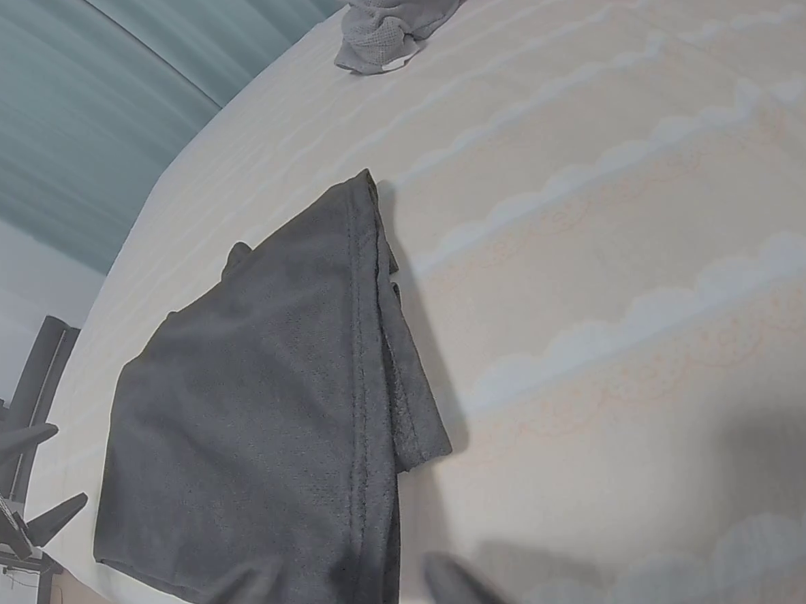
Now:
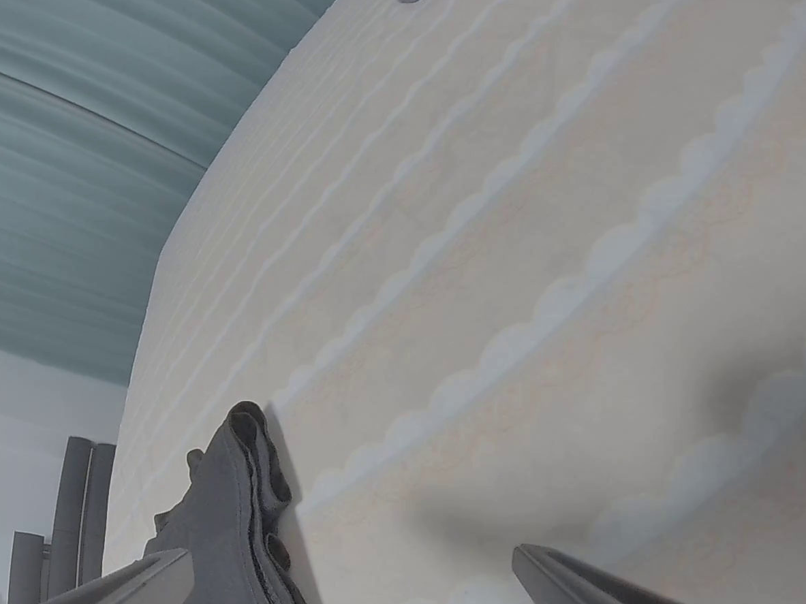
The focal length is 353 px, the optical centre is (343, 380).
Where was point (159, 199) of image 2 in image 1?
[173, 121]
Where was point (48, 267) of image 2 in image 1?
[59, 157]
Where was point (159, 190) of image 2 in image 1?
[174, 112]
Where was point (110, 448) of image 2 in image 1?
[77, 332]
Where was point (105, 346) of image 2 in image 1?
[97, 238]
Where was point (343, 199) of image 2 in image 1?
[194, 259]
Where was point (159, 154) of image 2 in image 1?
[181, 80]
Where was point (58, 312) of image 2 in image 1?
[60, 199]
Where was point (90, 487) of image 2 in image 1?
[54, 364]
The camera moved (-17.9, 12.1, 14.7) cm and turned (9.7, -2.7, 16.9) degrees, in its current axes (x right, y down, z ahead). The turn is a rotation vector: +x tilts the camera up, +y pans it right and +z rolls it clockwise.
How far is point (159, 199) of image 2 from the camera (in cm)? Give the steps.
Same point in image 1: (173, 121)
Lens distortion: too large to triangulate
Depth by eye ≈ 140.5 cm
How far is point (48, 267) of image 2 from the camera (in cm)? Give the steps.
Same point in image 1: (59, 157)
Lens distortion: too large to triangulate
Depth by eye ≈ 147.3 cm
